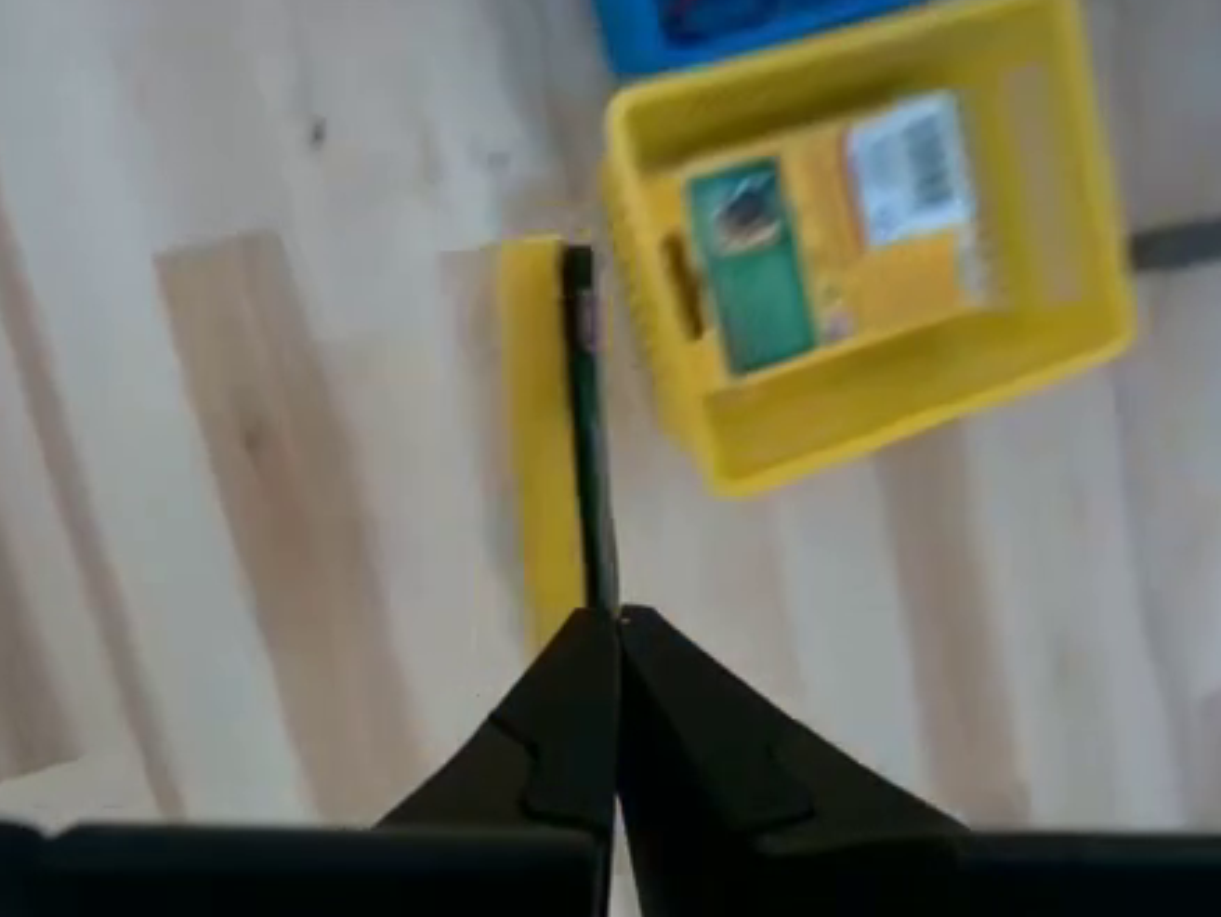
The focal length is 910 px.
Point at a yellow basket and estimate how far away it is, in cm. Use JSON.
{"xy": [991, 48], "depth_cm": 28.2}
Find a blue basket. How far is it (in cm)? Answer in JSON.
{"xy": [670, 29], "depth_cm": 24.8}
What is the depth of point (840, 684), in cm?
33.5
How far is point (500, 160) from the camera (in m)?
0.284
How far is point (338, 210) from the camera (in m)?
0.273
